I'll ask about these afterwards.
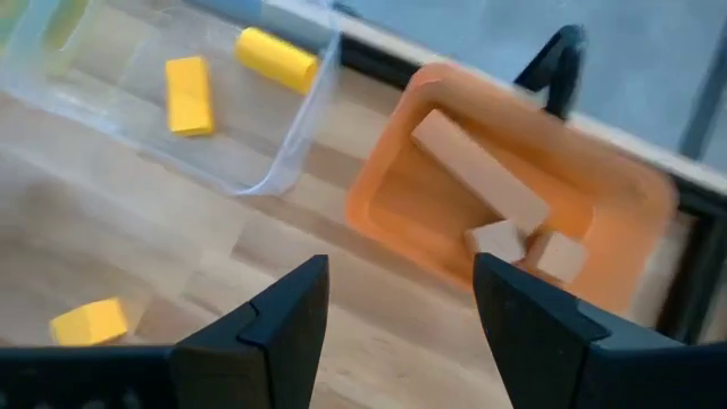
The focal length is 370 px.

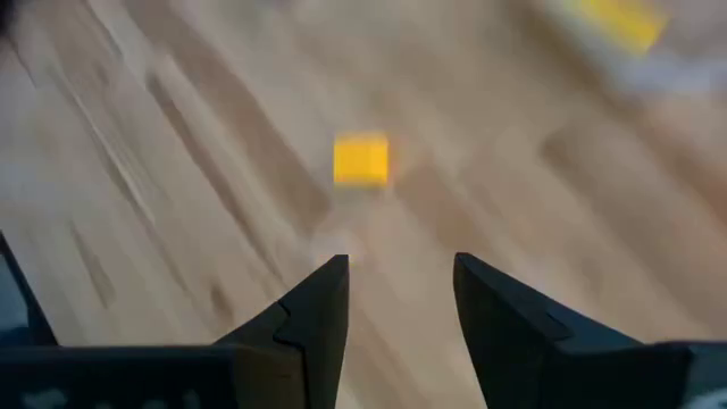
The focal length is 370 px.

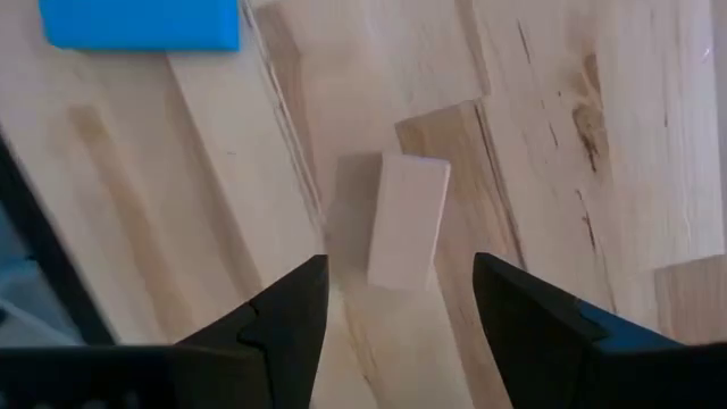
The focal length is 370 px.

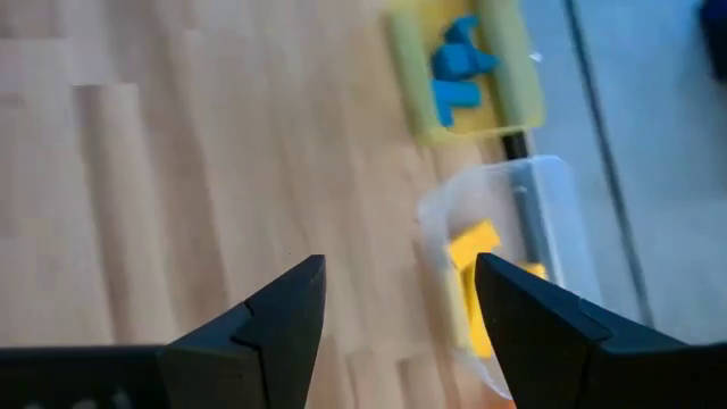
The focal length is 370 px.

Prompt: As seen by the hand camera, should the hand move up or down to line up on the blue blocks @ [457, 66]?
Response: up

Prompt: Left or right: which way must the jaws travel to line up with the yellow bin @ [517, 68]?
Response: right

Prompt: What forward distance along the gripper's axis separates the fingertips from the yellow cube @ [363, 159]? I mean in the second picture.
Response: 15 cm

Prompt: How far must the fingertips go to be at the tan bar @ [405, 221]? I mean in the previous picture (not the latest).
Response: 7 cm

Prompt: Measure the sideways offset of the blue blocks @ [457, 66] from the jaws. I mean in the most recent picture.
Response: 8 cm right

